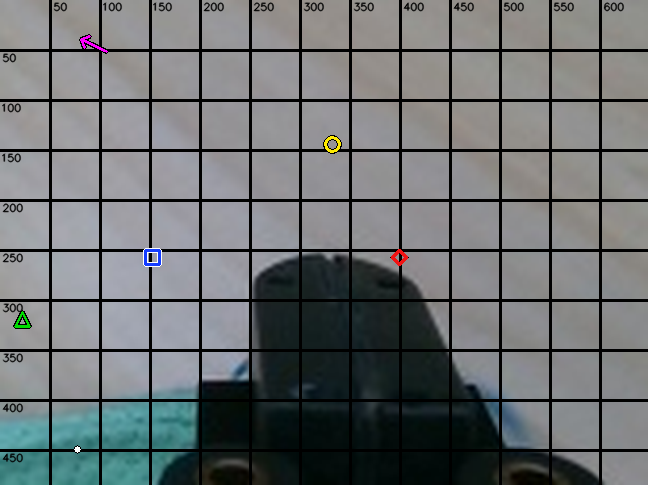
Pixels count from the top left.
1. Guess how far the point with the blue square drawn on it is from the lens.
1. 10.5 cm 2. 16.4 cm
2. 16.4 cm
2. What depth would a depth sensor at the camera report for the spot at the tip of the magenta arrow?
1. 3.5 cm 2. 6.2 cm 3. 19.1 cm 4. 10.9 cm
3. 19.1 cm
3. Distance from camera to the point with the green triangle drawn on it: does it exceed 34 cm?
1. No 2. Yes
1. No
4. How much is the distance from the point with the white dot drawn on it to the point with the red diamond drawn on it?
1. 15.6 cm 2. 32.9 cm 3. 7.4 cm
3. 7.4 cm
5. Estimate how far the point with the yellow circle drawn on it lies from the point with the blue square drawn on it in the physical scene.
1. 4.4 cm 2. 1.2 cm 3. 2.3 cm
1. 4.4 cm
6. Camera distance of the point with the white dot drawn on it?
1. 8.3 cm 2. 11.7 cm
2. 11.7 cm
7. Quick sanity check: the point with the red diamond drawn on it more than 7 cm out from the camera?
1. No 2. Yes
2. Yes
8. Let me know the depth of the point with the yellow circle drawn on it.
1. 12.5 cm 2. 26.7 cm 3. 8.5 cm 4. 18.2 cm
4. 18.2 cm
